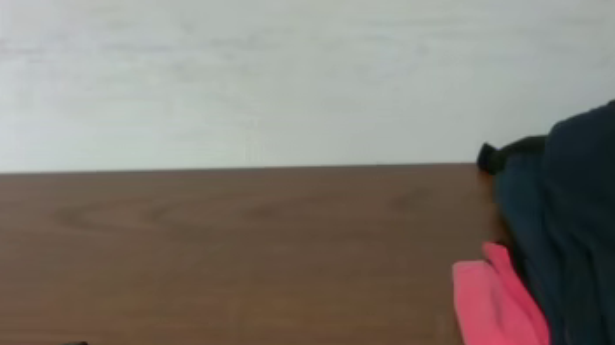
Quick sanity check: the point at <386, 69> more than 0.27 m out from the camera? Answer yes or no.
yes
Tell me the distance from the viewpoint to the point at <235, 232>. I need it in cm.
52.7 cm
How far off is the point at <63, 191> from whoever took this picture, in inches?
25.2 in
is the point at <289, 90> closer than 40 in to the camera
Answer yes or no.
yes
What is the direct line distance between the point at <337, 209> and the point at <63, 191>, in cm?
30.3 cm
